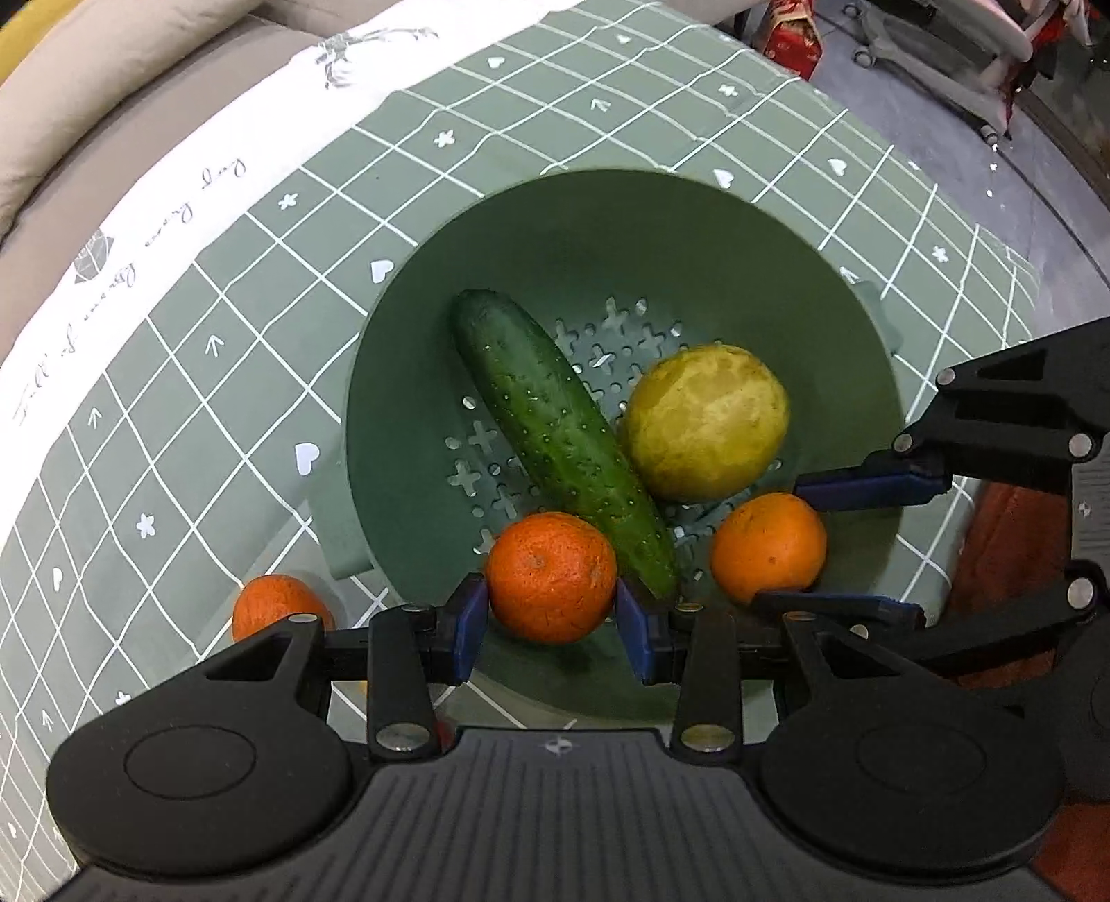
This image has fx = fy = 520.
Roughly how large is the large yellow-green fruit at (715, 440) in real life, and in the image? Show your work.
Actual size ~ 5.8 cm
Edge pixels: (673, 356), (740, 490)
Apparent size = sqrt((740 - 673)**2 + (490 - 356)**2) = 150 px
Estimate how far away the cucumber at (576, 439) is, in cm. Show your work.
Actual size ~ 3.6 cm
Edge pixels: (526, 471), (606, 421)
Apparent size = sqrt((606 - 526)**2 + (471 - 421)**2) = 94 px
Distance = focal length * actual size / apparent size = 520 * 3.6 / 94 = 19.9 cm
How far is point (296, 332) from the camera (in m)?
0.24
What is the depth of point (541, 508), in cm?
22.7
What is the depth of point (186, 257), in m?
0.26
